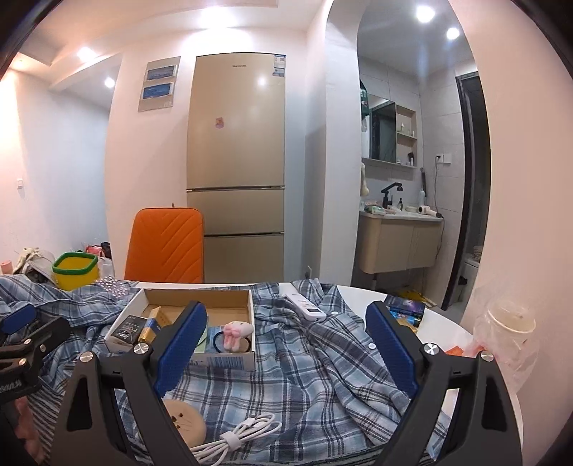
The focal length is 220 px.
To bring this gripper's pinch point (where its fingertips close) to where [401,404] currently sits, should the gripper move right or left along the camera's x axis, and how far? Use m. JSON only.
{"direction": "right", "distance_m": 0.129}

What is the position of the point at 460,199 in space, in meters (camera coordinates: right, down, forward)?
(1.441, -0.352, 1.376)

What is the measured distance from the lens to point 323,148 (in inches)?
48.45

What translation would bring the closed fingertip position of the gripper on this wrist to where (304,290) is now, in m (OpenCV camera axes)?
(0.042, 0.078, 0.377)

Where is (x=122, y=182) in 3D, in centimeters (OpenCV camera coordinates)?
(-131.4, -47.4, 135.9)

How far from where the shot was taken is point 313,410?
0.638 ft

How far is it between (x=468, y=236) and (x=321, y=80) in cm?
178.3

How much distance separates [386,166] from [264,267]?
4.521ft

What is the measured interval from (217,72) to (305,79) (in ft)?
2.816

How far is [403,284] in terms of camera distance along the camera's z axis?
2.032 meters

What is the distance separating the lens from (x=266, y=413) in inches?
7.85

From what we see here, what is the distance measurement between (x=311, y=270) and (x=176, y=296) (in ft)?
3.927

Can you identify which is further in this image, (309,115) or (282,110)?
(309,115)

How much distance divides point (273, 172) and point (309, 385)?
1018mm

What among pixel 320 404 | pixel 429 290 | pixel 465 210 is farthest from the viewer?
pixel 429 290

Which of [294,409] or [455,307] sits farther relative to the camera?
[455,307]

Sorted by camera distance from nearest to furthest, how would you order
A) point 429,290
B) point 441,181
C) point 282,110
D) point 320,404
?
point 320,404 < point 282,110 < point 441,181 < point 429,290

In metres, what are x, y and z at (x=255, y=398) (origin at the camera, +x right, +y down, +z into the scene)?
(-0.039, 0.197, 0.224)

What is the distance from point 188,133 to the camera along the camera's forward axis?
957 mm

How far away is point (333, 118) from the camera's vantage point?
1.143 meters

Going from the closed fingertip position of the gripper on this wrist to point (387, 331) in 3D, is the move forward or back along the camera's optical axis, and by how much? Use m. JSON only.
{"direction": "back", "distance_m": 0.048}

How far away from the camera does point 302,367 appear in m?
0.279

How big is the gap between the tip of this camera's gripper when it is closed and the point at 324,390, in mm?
179

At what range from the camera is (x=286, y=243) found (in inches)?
69.23

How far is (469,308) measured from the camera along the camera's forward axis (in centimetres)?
34.1

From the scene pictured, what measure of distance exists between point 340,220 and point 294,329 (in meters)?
1.029

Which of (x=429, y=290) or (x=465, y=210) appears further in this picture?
(x=429, y=290)
